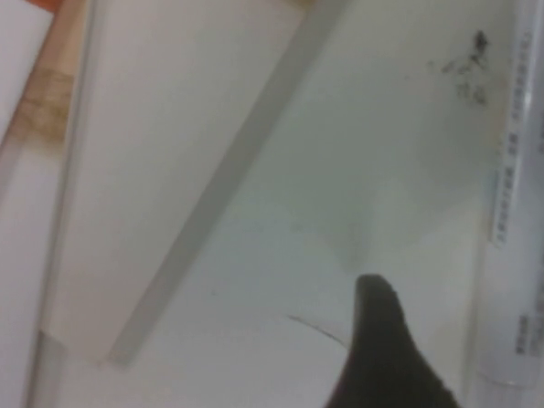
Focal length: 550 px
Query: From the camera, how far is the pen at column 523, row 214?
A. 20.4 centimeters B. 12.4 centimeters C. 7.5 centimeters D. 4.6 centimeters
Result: B.
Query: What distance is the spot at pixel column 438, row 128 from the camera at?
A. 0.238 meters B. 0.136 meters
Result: B.
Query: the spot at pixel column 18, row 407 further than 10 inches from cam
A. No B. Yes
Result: A.
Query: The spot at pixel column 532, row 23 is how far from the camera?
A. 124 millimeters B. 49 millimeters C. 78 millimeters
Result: A.
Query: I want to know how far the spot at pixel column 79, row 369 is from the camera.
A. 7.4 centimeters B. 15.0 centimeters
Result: B.
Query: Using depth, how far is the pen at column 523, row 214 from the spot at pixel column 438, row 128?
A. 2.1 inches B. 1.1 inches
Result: B.
